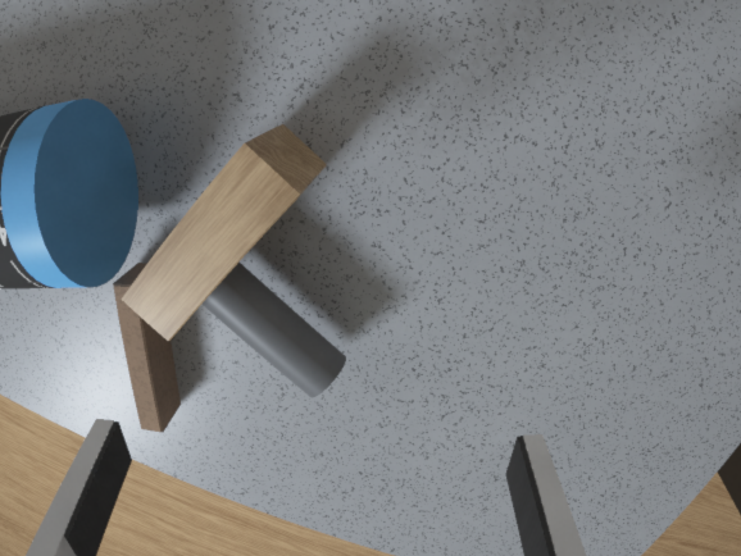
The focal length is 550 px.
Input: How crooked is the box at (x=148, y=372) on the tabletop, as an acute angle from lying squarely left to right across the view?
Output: 88 deg
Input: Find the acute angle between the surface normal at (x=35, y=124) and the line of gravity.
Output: 58 deg
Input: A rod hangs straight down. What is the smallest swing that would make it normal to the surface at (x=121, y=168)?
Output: 90 deg
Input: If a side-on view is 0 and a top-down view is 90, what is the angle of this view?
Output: 67 deg
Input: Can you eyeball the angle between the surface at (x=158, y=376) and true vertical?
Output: 1 deg
